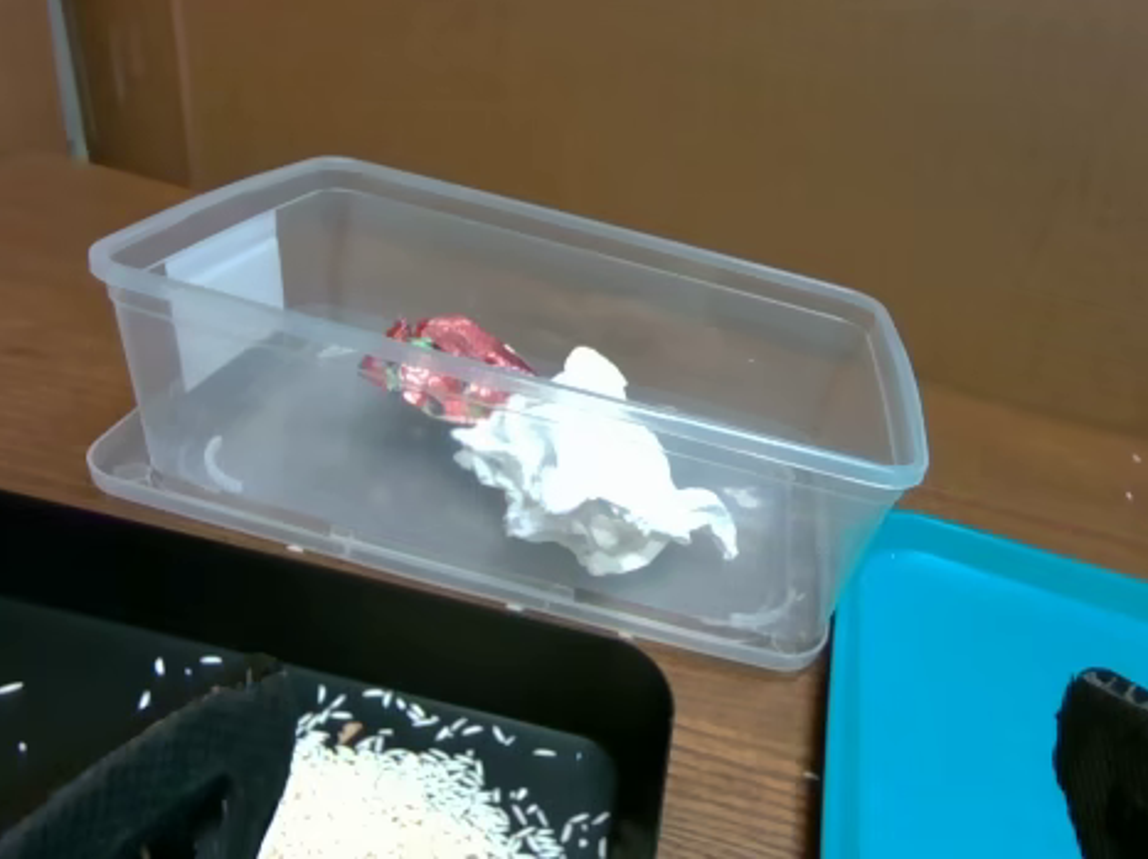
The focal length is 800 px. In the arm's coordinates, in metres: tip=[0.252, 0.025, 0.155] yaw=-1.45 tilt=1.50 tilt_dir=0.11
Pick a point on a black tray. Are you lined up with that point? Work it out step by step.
Black tray: pixel (50, 596)
Where the gripper would land if lowered straight down: below the image
Gap right in the image ≈ -0.182 m
Gap up in the image ≈ 0.136 m
Image right, in the arm's axes = (cos(yaw), sin(yaw)) = (cos(-1.45), sin(-1.45)) = (0.121, -0.993)
Image up, in the arm's axes = (-sin(yaw), cos(yaw)) = (0.993, 0.121)
Move = gap right × image right + gap up × image up = -0.182 × (0.121, -0.993) + 0.136 × (0.993, 0.121) = (0.113, 0.197) m
New position = tip + move = (0.252, 0.025) + (0.113, 0.197) = (0.365, 0.222) m
Distance to move = √(0.113² + 0.197²) = 0.227 m
Lined up (within 0.02 m)? 0.227 ≥ 0.02, so no
